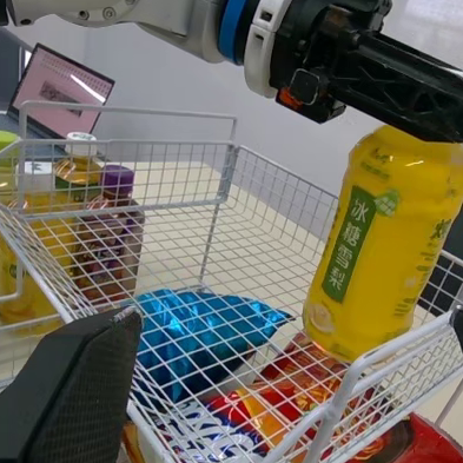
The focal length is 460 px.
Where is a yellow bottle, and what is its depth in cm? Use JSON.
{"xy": [408, 184], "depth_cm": 20.5}
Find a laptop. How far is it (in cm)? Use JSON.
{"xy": [52, 78], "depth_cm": 113.3}
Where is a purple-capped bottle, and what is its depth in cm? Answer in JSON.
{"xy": [110, 235], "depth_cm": 39.8}
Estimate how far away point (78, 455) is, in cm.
6.8
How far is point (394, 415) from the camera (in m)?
0.228
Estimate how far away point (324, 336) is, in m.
0.254
